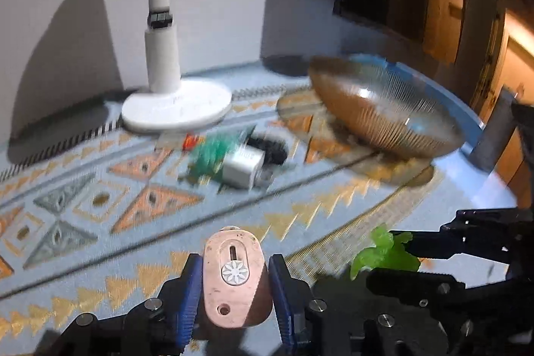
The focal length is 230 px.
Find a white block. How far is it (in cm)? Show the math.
Pixel: (241, 163)
Endpoints: (235, 186), (248, 146)
Size in the image = √((248 − 235)² + (186 − 146)²) = 42 px
Physical size ≈ 3.8 cm
Depth = focal length × physical size / size in the image = 230 × 3.8 / 42 = 20.8 cm
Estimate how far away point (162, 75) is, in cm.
28.8
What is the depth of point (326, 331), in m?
0.062
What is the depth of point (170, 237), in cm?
17.6
